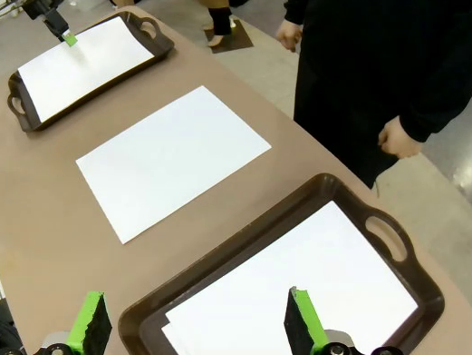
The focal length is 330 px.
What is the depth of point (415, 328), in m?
0.36
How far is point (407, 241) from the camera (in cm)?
40.1
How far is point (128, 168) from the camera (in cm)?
56.8
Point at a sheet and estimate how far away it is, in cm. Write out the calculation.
Location: (149, 171)
Opposite edges: (99, 202), (236, 115)
Apparent size = √((236 - 99)² + (202 - 115)²) = 162 px
Actual size ≈ 29.5 cm
Depth = focal length × actual size / apparent size = 330 × 29.5 / 162 = 60.1 cm
